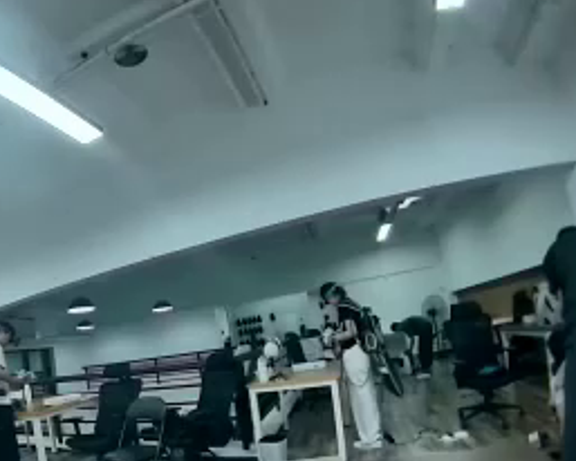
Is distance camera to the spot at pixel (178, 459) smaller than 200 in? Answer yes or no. Yes
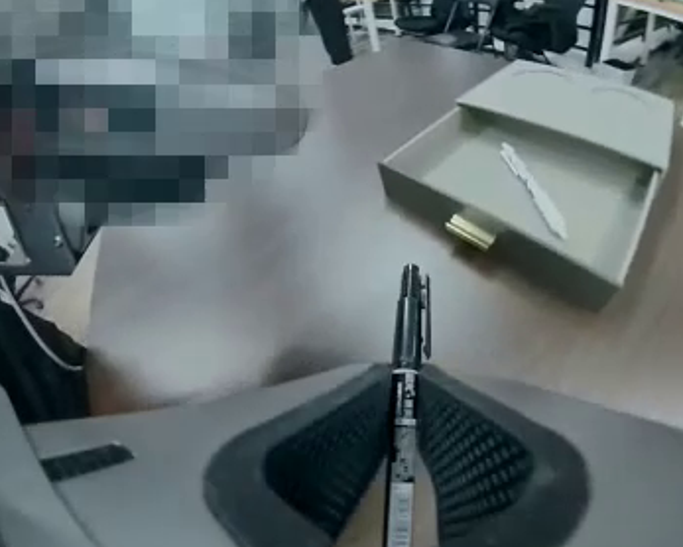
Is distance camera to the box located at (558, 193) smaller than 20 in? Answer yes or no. Yes
